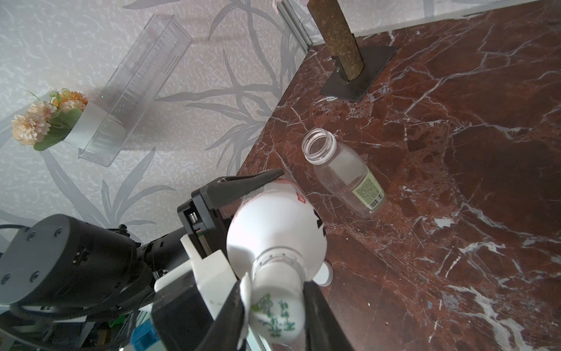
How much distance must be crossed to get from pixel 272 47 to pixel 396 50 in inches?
15.85

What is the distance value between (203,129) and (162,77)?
0.606 ft

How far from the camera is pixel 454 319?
24.2cm

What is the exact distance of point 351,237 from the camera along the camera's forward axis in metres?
0.358

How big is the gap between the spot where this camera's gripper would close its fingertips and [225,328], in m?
0.035

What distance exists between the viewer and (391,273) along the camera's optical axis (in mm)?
300

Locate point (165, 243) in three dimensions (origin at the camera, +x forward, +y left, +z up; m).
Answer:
(0.195, 0.107, -0.061)

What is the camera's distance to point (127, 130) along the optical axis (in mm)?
463

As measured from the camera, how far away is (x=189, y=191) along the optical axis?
697mm

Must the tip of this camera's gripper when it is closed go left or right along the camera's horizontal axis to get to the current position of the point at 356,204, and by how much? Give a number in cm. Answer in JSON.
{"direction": "right", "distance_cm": 12.4}

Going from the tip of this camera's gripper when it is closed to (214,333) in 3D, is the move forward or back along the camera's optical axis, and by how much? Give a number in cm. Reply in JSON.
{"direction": "back", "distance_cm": 3.2}

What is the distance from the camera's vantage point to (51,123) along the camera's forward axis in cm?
36.9

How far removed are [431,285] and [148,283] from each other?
34.2 centimetres

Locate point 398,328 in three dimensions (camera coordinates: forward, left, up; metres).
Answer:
(0.271, -0.172, -0.195)

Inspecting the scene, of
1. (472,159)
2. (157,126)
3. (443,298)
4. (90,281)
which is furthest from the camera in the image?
(157,126)

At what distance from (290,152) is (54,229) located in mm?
471

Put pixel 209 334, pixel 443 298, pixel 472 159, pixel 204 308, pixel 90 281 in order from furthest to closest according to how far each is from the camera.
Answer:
pixel 472 159 → pixel 443 298 → pixel 90 281 → pixel 204 308 → pixel 209 334

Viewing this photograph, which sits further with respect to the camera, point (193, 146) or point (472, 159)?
point (193, 146)

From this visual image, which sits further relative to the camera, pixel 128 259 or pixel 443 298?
pixel 443 298

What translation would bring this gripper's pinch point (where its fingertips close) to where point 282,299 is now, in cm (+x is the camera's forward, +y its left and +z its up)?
(-1.5, -0.3, 0.4)

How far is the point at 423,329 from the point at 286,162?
403 mm

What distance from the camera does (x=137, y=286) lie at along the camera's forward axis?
0.576 ft

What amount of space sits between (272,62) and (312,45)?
0.165 m

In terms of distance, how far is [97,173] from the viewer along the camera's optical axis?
542mm

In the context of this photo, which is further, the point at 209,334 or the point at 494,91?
the point at 494,91

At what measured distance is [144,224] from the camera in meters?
0.652

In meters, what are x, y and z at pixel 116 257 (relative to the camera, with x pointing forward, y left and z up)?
(0.165, 0.132, -0.063)
